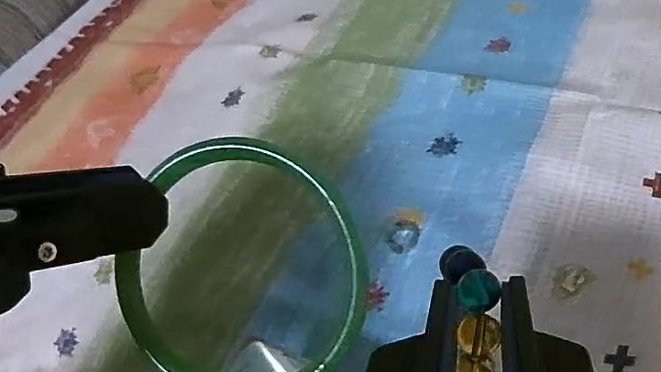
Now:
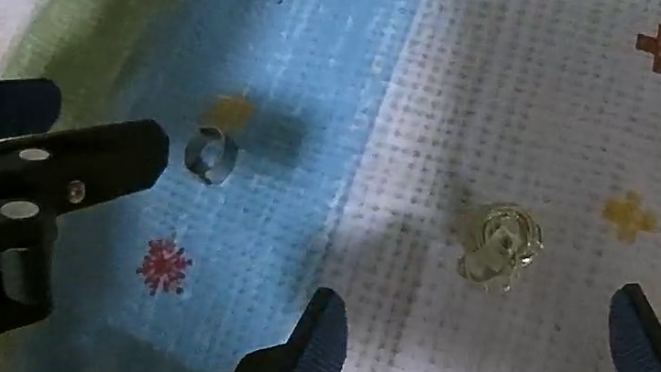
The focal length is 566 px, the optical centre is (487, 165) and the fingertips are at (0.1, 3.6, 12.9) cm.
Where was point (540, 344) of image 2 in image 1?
[595, 331]
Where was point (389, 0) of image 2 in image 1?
[507, 160]
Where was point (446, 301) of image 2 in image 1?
[543, 310]
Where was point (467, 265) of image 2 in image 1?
[555, 292]
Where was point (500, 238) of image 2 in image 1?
[572, 279]
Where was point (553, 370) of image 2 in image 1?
[602, 343]
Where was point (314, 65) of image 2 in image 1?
[464, 193]
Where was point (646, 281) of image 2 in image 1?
[647, 302]
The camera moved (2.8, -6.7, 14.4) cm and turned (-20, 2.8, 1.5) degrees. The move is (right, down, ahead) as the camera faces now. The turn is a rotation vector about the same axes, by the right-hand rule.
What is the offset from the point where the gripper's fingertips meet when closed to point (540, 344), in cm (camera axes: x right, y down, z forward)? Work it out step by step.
Match in image 1: (595, 331)
Lens distortion: small
Corrected for the turn = (595, 331) rotated by (20, -2.8, -1.5) degrees = (564, 126)
Disparity in y = 126 - 344 = -218 px
Pixels from centre = 126 - 165 = -39 px
Depth = (focal length × move down - pixels from centre × move ahead) / disparity = (566 × (-6.7) - (-39) × 14.4) / (-218) = (-3792.2 - (-561.6)) / (-218) = -3230.6 / (-218) = 14.8 cm
Right of the camera ≈ 1.5 cm
Down from the camera ≈ 4.9 cm
From the fingertips = (right, down, depth) - fingertips = (1.5, 4.9, 14.8) - (0.1, 3.6, 12.9) = (1.4, 1.3, 1.9) cm
Between the fingers? maybe
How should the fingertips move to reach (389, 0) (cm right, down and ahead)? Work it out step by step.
Match in image 1: (507, 160)
Lens distortion: small
Corrected for the turn = (507, 160) rotated by (20, -2.8, -1.5) degrees = (477, -47)
Disparity in x = 477 - 389 = 88 px
Pixels from centre = 477 - 487 = -10 px
Depth = (focal length × move right - pixels from centre × move ahead) / disparity = (566 × 2.8 - (-10) × 14.4) / 88 = (1584.8 - (-144)) / 88 = 1728.8 / 88 = 19.6 cm
Right of the camera ≈ -3.5 cm
Down from the camera ≈ -5.9 cm
From the fingertips = (right, down, depth) - fingertips = (-3.5, -5.9, 19.6) - (0.1, 3.6, 12.9) = (-3.6, -9.5, 6.7) cm
Between the fingers? no
